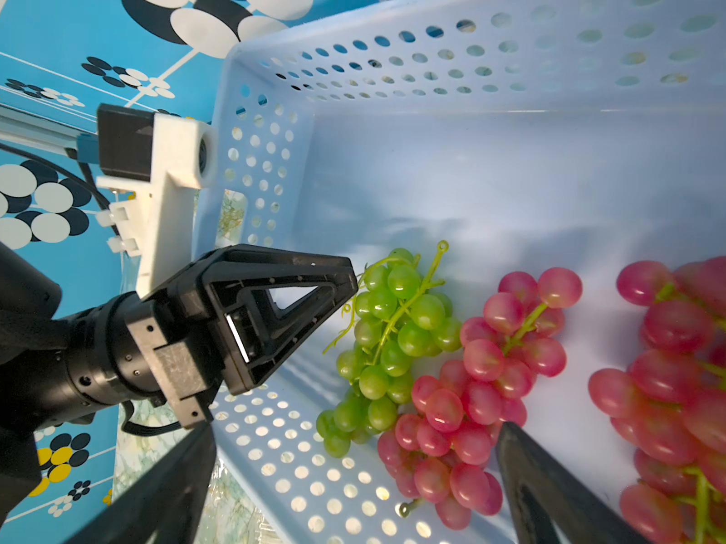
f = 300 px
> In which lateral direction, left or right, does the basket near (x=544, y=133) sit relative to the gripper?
Going by the photo, right.
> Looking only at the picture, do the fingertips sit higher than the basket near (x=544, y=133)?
No.
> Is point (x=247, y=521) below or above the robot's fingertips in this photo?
Point (x=247, y=521) appears below the robot's fingertips in the photo.
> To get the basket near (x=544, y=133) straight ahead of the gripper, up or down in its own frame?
Move up.
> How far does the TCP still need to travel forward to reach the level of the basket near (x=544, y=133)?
11.5 cm or so.
